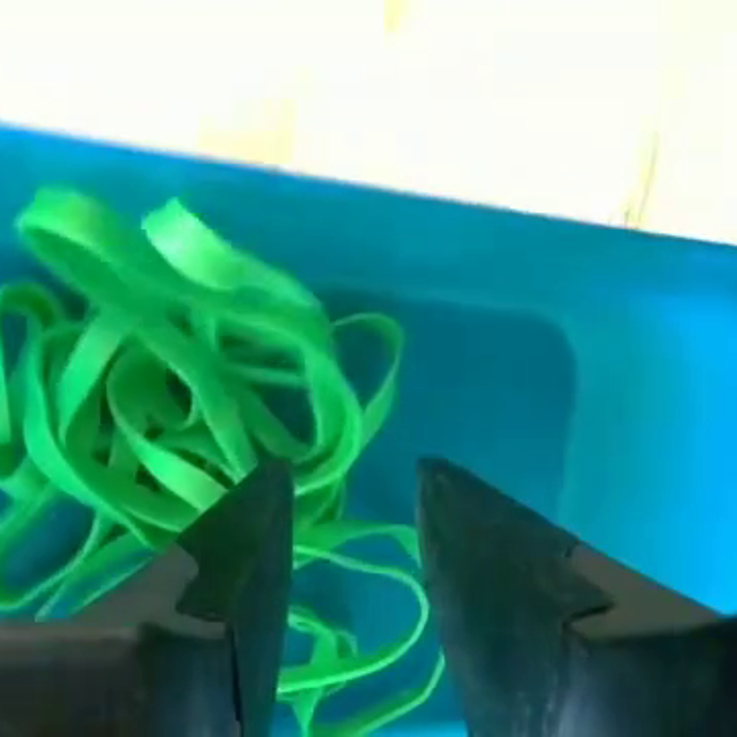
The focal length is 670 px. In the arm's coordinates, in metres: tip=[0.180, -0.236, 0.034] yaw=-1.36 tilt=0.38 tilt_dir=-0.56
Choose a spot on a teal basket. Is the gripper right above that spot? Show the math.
Teal basket: at (649, 375)
Where the gripper would land: (320, 461)
Offset right in the picture ≈ 0.079 m
Offset up in the picture ≈ 0.016 m
Picture right, in the arm's axes = (cos(yaw), sin(yaw)) = (cos(-1.36), sin(-1.36)) = (0.209, -0.978)
Picture up, in the arm's axes = (-sin(yaw), cos(yaw)) = (0.978, 0.209)
Move = offset right * picture right + offset up * picture up = 0.079 * (0.209, -0.978) + 0.016 * (0.978, 0.209) = (0.032, -0.074) m
Goal = tip + move = (0.180, -0.236) + (0.032, -0.074) = (0.212, -0.310) m
Distance to move = sqrt(0.032^2 + (-0.074)^2) = 0.081 m
Lined up (within 0.02 m)? 0.081 >= 0.02, so no
